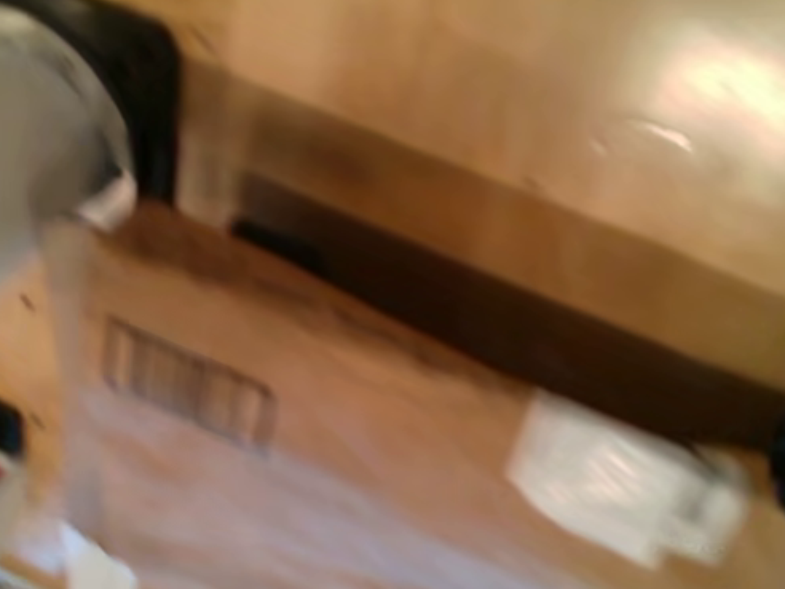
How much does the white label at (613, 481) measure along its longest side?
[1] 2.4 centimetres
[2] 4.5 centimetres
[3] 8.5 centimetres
3
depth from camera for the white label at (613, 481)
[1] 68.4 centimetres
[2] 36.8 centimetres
2
